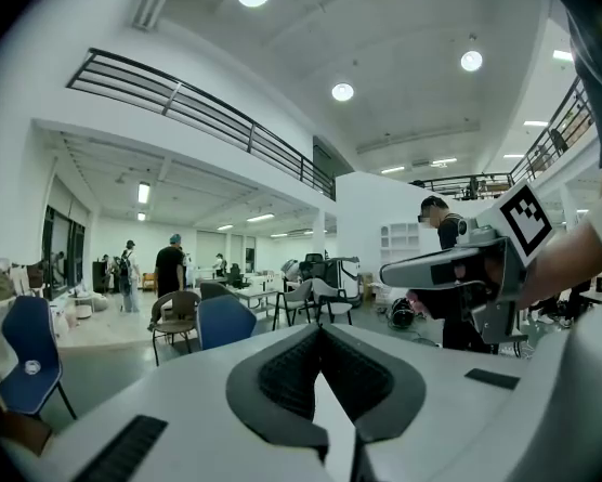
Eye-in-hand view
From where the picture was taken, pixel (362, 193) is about 197 in away.
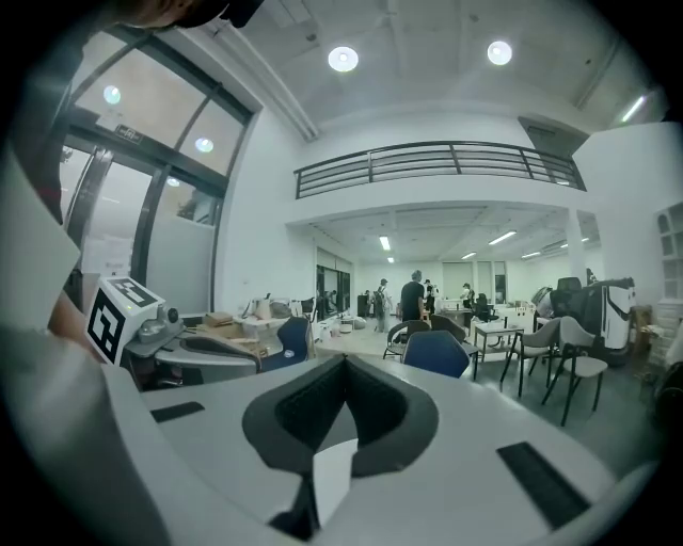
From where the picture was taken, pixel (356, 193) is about 113 in away.
